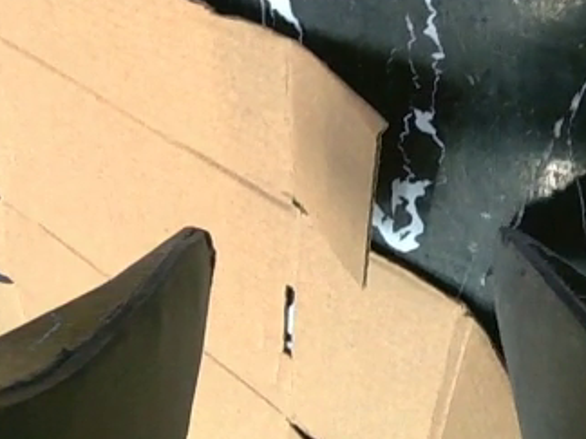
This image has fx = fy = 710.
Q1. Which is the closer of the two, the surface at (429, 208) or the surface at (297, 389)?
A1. the surface at (429, 208)

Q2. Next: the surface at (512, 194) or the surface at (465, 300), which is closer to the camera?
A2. the surface at (512, 194)

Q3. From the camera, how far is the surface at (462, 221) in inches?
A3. 6.1 inches

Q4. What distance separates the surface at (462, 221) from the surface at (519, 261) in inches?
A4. 1.2 inches

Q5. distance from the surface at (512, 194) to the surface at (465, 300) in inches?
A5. 1.3 inches

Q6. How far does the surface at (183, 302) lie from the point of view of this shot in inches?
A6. 5.1 inches

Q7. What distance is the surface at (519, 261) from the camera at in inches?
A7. 4.9 inches

